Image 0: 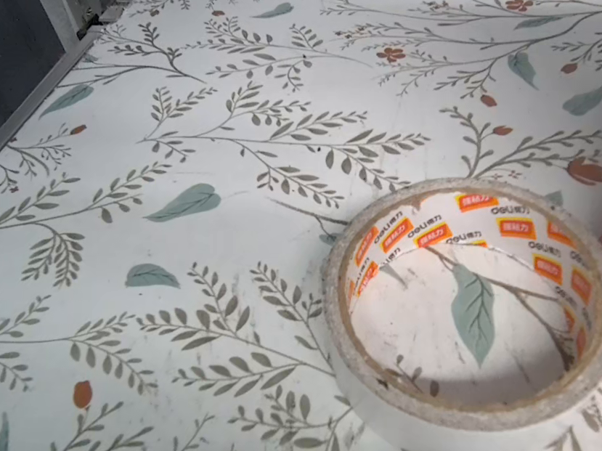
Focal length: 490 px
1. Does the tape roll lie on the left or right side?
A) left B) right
B)
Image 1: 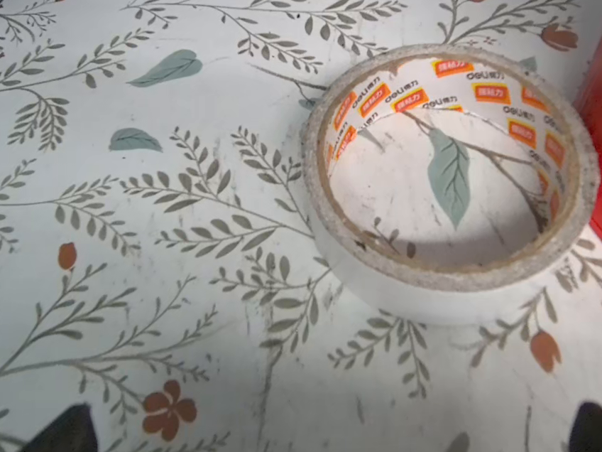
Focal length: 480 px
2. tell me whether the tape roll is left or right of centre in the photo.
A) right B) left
A)
